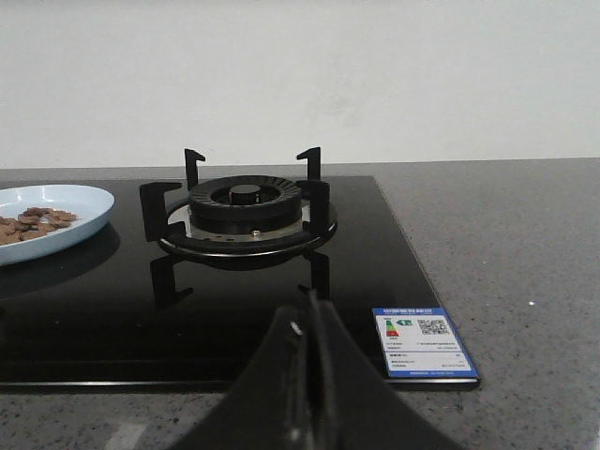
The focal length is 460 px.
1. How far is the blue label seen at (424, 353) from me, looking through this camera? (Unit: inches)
10 inches
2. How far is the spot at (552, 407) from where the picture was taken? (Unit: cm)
23 centimeters
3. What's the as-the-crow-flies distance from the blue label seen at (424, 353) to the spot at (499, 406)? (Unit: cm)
4 centimeters
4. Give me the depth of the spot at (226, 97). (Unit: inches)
27 inches
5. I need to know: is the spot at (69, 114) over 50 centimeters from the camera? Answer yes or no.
yes
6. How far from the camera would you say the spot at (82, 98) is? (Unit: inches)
28 inches
